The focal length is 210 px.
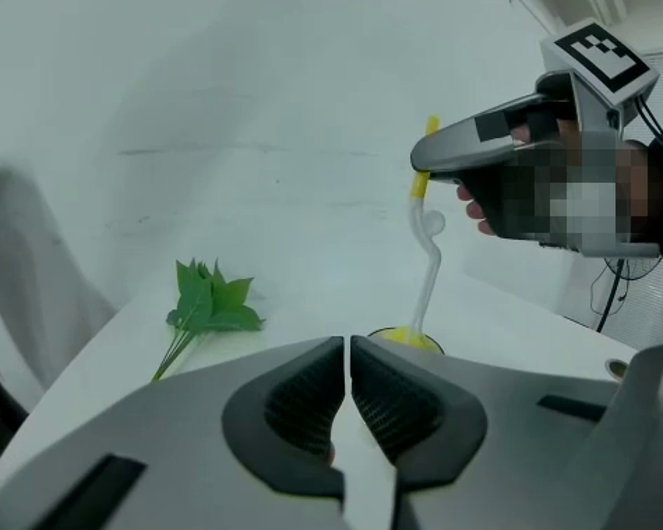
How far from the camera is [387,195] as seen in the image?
46.6cm

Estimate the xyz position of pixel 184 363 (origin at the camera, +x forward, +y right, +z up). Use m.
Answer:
(0.311, -0.246, -0.172)

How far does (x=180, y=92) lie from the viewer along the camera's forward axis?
0.29 metres

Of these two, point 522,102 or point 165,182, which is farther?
point 165,182

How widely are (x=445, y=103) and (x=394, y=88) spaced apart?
0.563 ft

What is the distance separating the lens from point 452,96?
1.390ft

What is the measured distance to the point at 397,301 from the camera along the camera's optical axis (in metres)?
0.48

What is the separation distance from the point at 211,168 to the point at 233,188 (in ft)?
0.20

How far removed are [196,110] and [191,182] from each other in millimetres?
143

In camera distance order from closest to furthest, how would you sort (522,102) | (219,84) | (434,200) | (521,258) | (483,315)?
1. (522,102)
2. (219,84)
3. (483,315)
4. (434,200)
5. (521,258)

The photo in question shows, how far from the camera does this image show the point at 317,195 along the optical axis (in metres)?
0.43

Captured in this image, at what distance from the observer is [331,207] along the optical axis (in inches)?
17.38

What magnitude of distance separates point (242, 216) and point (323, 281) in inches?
8.95

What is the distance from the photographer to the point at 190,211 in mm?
372

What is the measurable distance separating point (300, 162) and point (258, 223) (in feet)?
0.50

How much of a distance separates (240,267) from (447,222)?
1.787 feet

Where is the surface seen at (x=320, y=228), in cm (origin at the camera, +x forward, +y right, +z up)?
(45.1, -2.5, 8.0)

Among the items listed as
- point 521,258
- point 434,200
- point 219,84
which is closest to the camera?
point 219,84

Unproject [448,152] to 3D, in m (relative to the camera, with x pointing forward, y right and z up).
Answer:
(0.121, 0.082, 0.077)

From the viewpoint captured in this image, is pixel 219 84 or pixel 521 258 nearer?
pixel 219 84

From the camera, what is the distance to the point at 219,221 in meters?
0.39

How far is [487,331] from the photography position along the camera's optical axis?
0.35m
